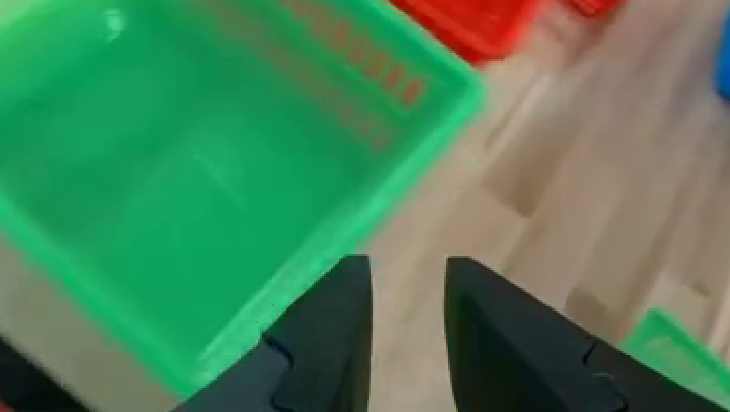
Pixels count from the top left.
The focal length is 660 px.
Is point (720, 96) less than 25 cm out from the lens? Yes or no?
No
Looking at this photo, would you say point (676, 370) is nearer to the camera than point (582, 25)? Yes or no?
Yes
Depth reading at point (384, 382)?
Maybe 35.4 cm.
